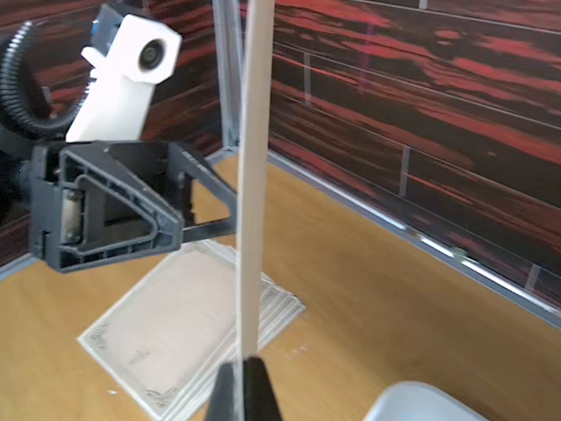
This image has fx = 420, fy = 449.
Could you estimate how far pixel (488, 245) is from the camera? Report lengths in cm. Around 74.1 centimetres.
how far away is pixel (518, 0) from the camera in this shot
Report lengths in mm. Around 530 millimetres.
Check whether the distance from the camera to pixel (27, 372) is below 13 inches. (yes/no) No.
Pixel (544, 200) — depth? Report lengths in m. Around 0.639 metres.
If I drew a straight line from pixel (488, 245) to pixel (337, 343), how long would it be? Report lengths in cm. Around 29.5 centimetres.
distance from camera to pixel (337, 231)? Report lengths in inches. Around 32.3 inches.
